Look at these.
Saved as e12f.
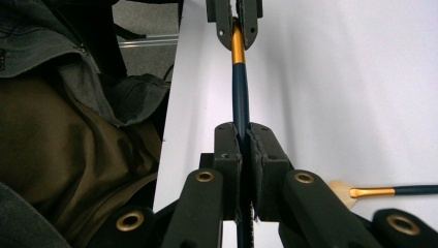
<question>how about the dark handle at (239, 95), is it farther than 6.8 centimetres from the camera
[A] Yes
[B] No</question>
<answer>[A] Yes</answer>
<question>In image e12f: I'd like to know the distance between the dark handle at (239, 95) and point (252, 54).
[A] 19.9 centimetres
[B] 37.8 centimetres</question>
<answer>[A] 19.9 centimetres</answer>
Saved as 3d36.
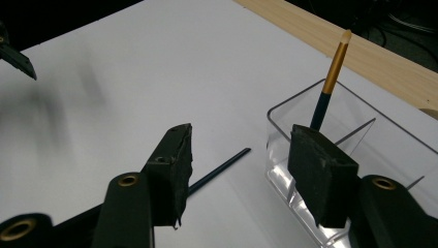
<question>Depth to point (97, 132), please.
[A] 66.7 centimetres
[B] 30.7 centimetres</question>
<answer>[B] 30.7 centimetres</answer>
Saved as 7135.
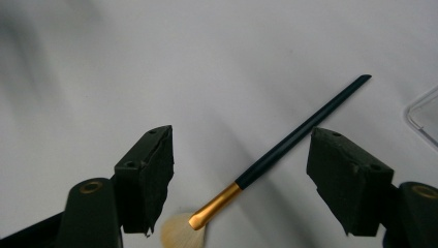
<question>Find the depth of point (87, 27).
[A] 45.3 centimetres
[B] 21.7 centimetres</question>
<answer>[B] 21.7 centimetres</answer>
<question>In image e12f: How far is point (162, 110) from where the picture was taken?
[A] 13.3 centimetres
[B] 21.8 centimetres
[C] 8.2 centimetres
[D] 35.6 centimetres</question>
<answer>[D] 35.6 centimetres</answer>
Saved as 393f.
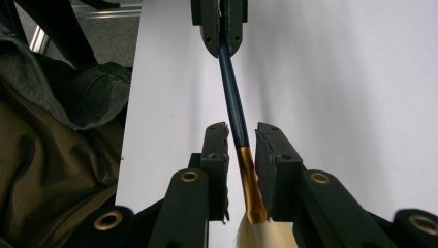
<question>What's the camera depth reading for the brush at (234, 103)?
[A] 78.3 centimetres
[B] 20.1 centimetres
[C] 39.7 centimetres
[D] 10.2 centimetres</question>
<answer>[D] 10.2 centimetres</answer>
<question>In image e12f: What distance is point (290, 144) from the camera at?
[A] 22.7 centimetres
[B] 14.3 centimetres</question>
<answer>[A] 22.7 centimetres</answer>
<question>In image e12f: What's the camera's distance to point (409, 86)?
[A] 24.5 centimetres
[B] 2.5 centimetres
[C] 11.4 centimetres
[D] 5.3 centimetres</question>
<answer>[A] 24.5 centimetres</answer>
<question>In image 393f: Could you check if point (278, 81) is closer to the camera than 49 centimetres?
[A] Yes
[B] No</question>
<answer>[A] Yes</answer>
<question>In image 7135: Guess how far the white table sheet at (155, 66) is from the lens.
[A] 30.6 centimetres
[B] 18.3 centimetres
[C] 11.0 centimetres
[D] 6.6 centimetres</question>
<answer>[B] 18.3 centimetres</answer>
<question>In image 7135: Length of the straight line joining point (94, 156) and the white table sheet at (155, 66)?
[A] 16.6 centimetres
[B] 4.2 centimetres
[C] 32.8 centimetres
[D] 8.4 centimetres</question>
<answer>[D] 8.4 centimetres</answer>
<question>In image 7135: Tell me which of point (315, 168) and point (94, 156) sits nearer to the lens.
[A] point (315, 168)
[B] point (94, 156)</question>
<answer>[A] point (315, 168)</answer>
